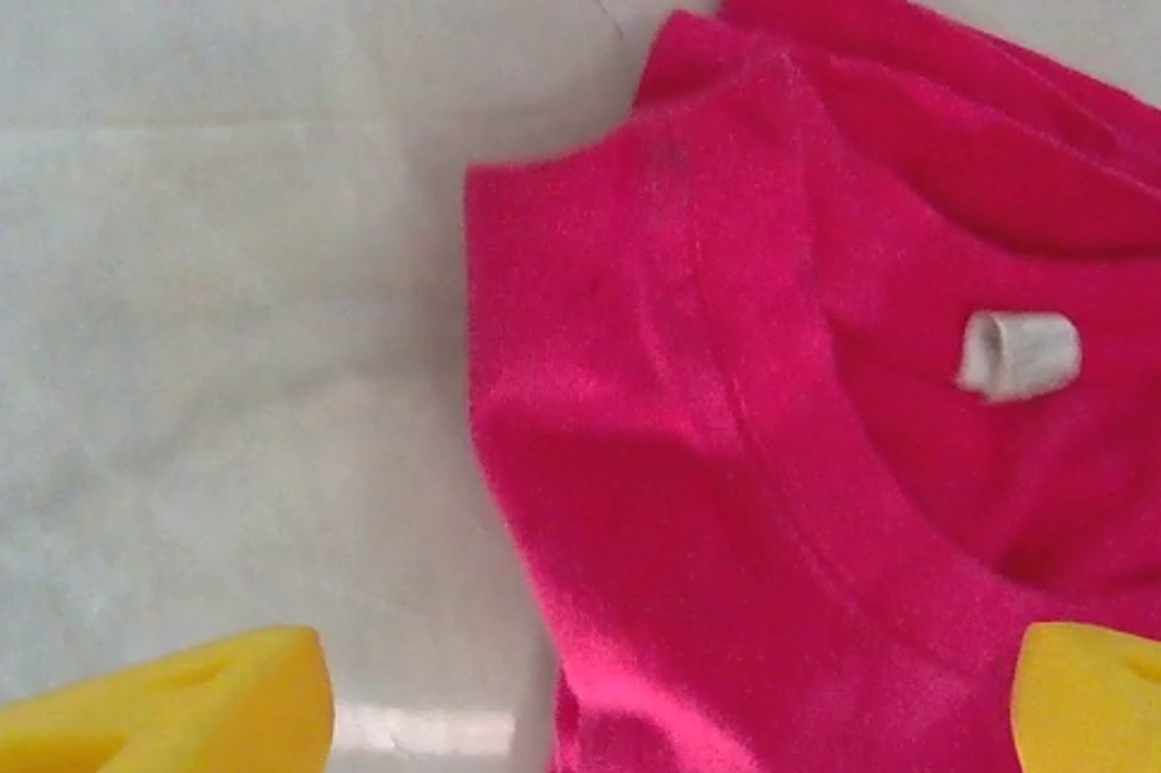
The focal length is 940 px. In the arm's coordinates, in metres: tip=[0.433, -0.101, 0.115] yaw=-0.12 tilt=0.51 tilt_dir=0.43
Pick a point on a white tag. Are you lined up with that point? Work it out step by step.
White tag: at (1018, 355)
Where the gripper would land: (485, 457)
Offset right in the picture ≈ 0.108 m
Offset up in the picture ≈ 0.008 m
Picture right, in the arm's axes = (cos(yaw), sin(yaw)) = (cos(-0.12), sin(-0.12)) = (0.993, -0.120)
Picture up, in the arm's axes = (-sin(yaw), cos(yaw)) = (0.120, 0.993)
Move = offset right · picture right + offset up · picture up = 0.108 · (0.993, -0.120) + 0.008 · (0.120, 0.993) = (0.108, -0.005) m
Target = tip + move = (0.433, -0.101) + (0.108, -0.005) = (0.541, -0.106) m
Distance to move = √(0.108² + (-0.005)²) = 0.108 m
Lined up (within 0.02 m)? 0.108 ≥ 0.02, so no
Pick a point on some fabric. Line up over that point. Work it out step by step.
Fabric: at (798, 532)
Where the gripper would land: (485, 457)
Offset right in the picture ≈ 0.053 m
Offset up in the picture ≈ -0.018 m
Picture right, in the arm's axes = (cos(yaw), sin(yaw)) = (cos(-0.12), sin(-0.12)) = (0.993, -0.120)
Picture up, in the arm's axes = (-sin(yaw), cos(yaw)) = (0.120, 0.993)
Move = offset right · picture right + offset up · picture up = 0.053 · (0.993, -0.120) + (-0.018) · (0.120, 0.993) = (0.050, -0.024) m
Target = tip + move = (0.433, -0.101) + (0.050, -0.024) = (0.483, -0.125) m
Distance to move = √(0.050² + (-0.024)²) = 0.055 m
Lined up before the move (within 0.02 m)? 0.055 ≥ 0.02, so no
